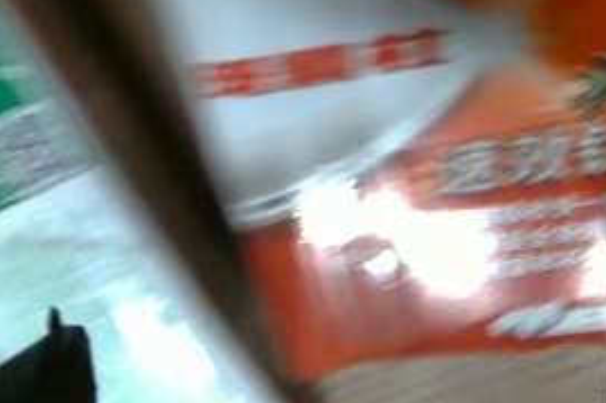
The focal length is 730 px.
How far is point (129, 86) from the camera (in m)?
0.142
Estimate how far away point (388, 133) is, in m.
0.110
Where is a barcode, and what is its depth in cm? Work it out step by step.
Position in the image: (21, 151)
Opposite edges: (0, 115), (37, 189)
Span in the image = sqrt((37 - 0)^2 + (189 - 115)^2) = 83 px
Physical span: about 1.3 cm
Distance = focal length * physical span / span in the image = 730 * 1.3 / 83 = 11.4 cm
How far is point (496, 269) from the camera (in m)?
0.119
